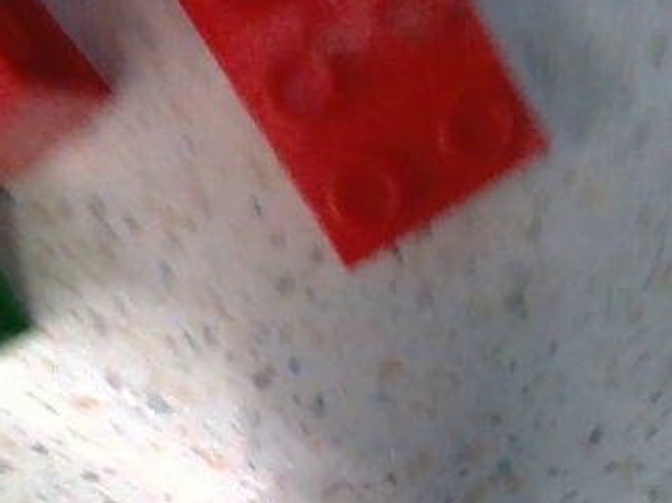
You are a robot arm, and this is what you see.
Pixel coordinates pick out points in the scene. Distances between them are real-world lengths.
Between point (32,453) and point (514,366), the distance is 84 mm.
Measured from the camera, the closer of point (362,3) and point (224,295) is point (362,3).
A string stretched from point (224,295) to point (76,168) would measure 30 mm.
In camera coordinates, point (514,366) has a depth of 131 mm.
